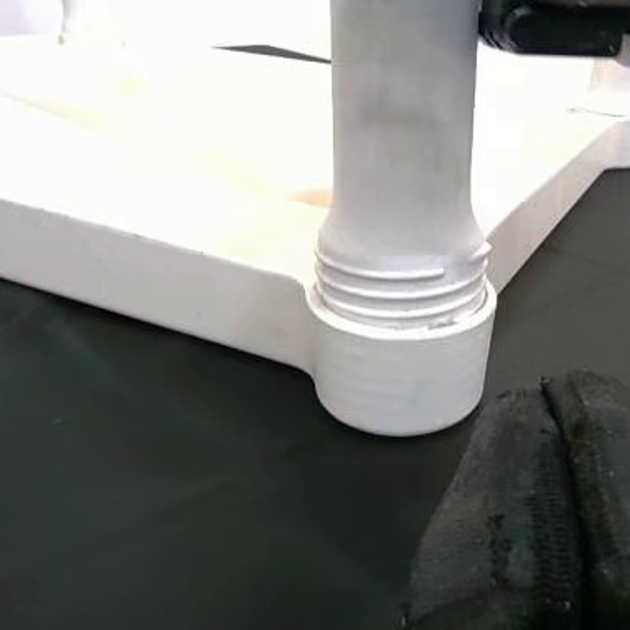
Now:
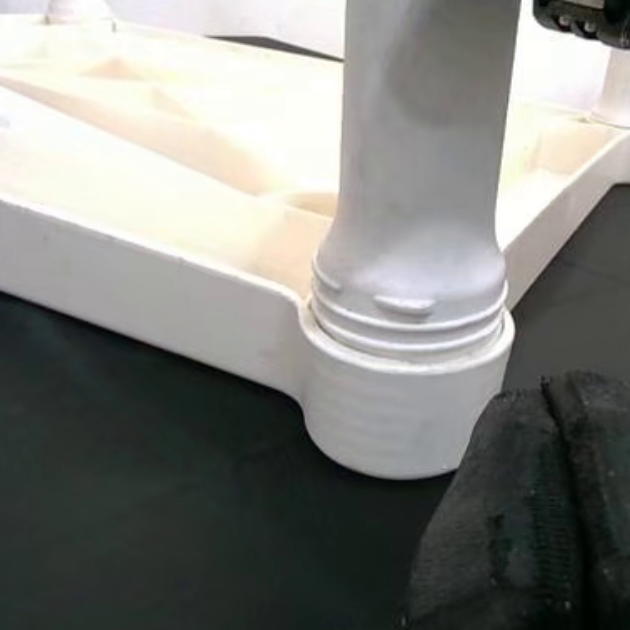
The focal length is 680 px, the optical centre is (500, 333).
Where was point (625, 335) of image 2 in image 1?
[629, 325]
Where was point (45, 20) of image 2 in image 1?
[59, 40]
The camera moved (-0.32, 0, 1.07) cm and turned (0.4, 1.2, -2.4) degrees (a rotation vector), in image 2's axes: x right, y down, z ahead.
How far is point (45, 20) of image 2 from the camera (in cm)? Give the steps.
In image 1: (59, 40)
Lens distortion: small
With the camera's turn undone = (59, 40) rotated by (-0.4, -1.2, 2.4) degrees = (53, 23)
Parallax in x = 53 - 45 = 8 px, too small to triangulate
Estimated depth ≈ 49.2 cm
